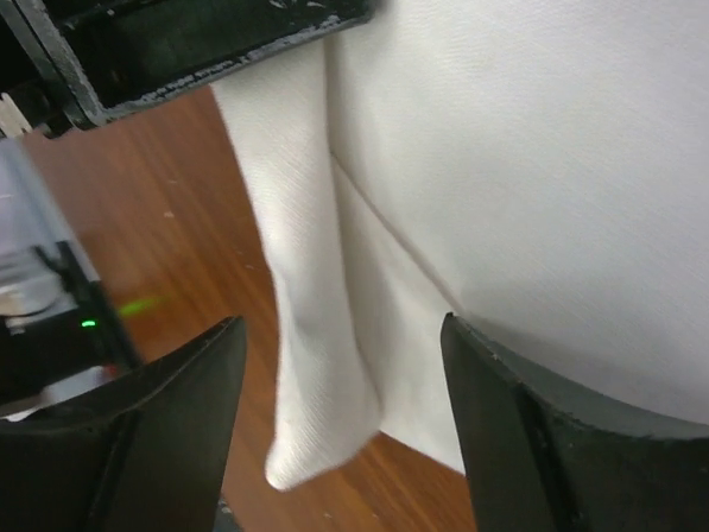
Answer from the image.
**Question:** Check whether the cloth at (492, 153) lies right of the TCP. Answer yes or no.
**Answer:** Yes

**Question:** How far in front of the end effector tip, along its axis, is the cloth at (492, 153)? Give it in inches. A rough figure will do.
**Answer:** 1 in

